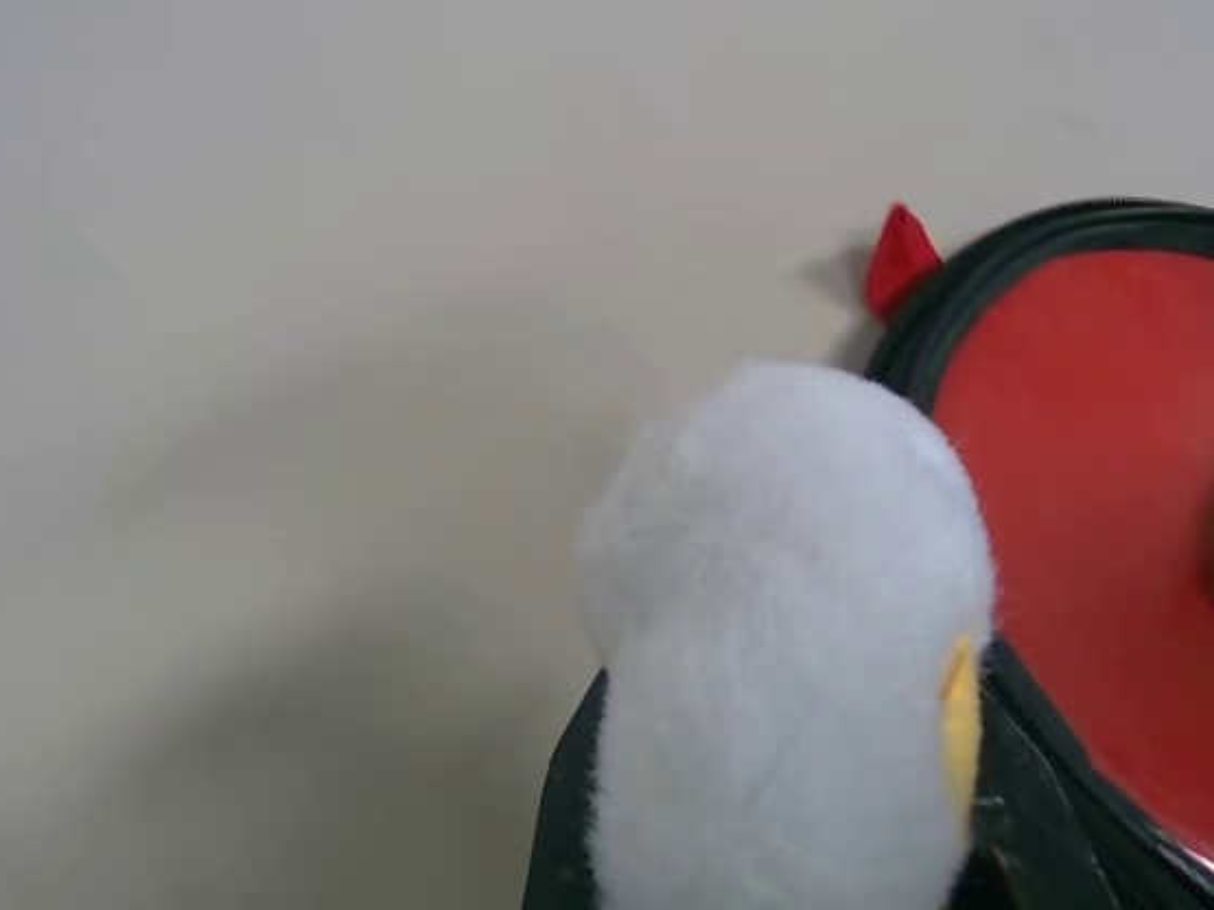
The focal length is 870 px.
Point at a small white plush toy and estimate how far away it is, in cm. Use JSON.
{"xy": [788, 552], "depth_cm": 6.6}
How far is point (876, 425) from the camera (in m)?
0.07
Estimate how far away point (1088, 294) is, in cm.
19.2
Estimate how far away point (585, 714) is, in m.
0.09
